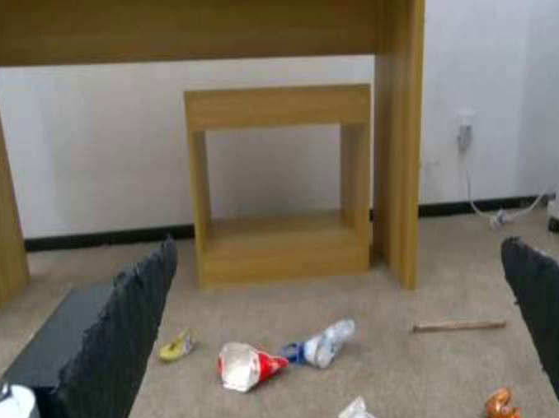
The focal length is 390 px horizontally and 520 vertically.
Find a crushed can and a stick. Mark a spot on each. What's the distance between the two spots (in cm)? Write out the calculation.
Crushed can: at (246, 365), depth ≈ 87.3 cm
Stick: at (472, 324), depth ≈ 106.0 cm
Offset in the image plane ≈ 58.1 cm
Depth offset = 106.0 - 87.3 = 18.7 cm
Distance = √(offset in the image plane² + depth offset²) = √(58.1² + 18.7²) = 61.0 cm
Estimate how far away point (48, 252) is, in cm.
165.7
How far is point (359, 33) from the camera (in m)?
1.401
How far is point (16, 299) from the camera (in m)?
1.288
